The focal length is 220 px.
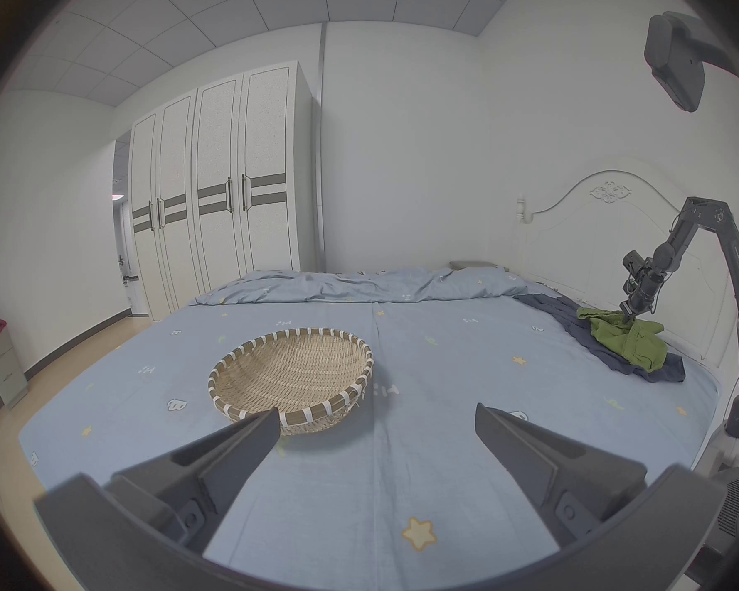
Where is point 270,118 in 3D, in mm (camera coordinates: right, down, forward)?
(-637, -1136, 1081)

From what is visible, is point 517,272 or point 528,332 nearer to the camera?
point 528,332

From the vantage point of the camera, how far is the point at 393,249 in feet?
6.140

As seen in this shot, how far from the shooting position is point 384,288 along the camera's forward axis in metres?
0.902

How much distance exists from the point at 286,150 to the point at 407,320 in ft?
4.170

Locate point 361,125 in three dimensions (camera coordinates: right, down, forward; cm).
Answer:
(-7.9, -144.3, 155.3)

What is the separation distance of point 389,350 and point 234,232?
1.351m

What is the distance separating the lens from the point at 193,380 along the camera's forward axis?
1.242ft

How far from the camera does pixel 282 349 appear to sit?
0.455m

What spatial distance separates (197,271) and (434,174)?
6.747 feet

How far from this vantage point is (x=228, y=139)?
3.611 ft

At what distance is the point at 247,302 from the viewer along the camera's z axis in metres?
0.893

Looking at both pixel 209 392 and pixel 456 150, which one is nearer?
pixel 209 392

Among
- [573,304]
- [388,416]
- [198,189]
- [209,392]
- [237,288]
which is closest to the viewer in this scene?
[209,392]

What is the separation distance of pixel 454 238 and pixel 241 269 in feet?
5.751

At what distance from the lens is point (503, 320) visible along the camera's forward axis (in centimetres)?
65.0

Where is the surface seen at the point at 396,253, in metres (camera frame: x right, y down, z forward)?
(0.236, -0.373, 1.882)

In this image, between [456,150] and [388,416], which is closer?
[388,416]

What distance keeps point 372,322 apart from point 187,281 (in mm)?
1588

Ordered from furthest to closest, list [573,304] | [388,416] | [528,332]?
1. [573,304]
2. [528,332]
3. [388,416]

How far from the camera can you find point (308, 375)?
1.346 ft

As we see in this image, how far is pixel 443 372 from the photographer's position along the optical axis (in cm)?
41.9

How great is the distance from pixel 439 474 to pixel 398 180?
1.923m
